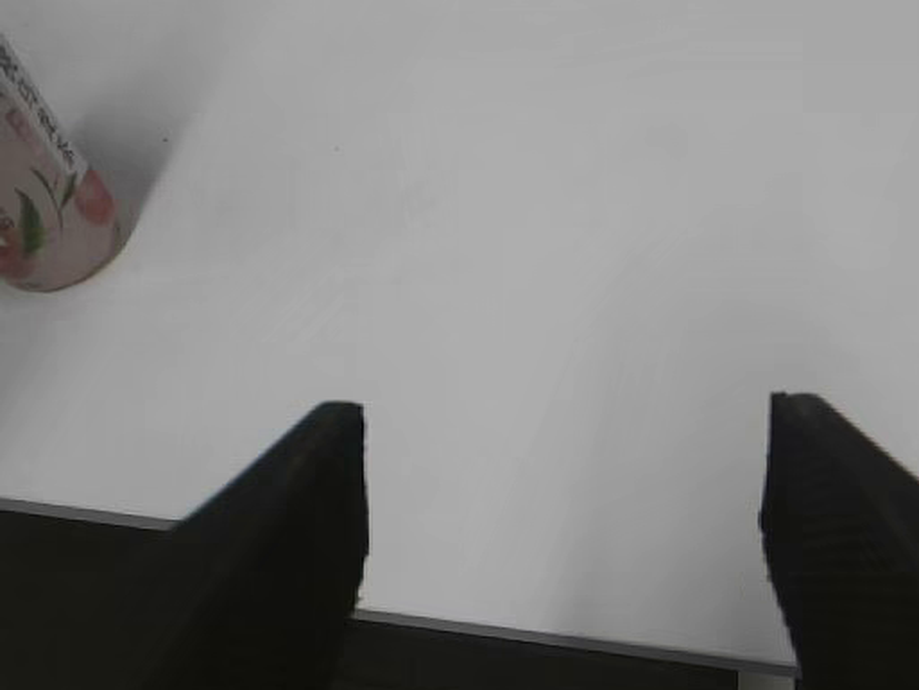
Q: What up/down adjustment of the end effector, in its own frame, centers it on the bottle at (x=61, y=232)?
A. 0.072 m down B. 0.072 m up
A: A
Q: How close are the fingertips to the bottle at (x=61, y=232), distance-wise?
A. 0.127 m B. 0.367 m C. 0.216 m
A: B
